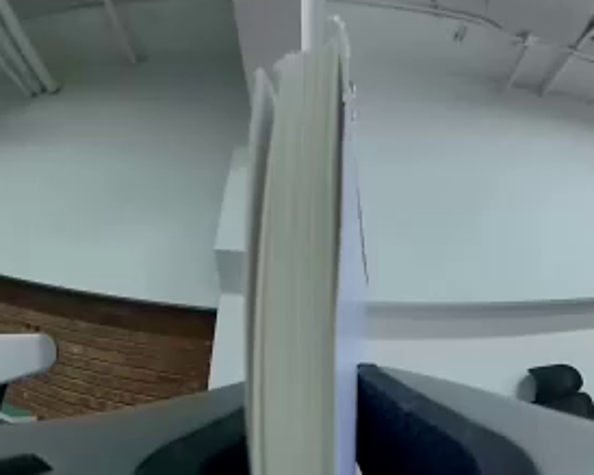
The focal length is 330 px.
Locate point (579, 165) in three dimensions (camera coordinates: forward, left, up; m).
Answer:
(1.687, -1.901, 0.457)

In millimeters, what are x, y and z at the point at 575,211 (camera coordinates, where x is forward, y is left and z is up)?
(1558, -1681, 128)

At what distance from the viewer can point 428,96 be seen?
76.83 inches

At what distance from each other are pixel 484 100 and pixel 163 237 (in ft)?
7.277

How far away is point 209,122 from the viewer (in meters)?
1.949

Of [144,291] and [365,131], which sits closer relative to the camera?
[144,291]

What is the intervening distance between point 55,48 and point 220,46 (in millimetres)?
1443

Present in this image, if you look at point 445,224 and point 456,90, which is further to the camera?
point 456,90

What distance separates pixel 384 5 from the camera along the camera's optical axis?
5.502ft

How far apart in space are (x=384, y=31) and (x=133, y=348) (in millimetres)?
2380

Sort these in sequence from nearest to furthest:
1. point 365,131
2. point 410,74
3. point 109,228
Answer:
1. point 109,228
2. point 365,131
3. point 410,74

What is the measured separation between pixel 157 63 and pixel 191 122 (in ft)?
2.462

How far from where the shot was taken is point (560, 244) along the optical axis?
1.482 metres

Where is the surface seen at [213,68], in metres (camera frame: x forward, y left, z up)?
(2.159, 0.625, 1.195)

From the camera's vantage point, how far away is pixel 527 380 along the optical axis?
1.367 metres

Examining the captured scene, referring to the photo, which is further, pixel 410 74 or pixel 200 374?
pixel 410 74

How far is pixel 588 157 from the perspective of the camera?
1.716 meters

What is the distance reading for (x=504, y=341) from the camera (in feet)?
4.788

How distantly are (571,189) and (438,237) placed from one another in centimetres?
104.6

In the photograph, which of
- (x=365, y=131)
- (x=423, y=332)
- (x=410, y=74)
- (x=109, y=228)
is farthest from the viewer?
(x=410, y=74)

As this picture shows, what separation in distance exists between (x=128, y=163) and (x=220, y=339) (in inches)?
46.57

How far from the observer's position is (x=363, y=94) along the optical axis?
196.5 cm

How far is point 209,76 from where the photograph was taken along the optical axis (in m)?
2.123
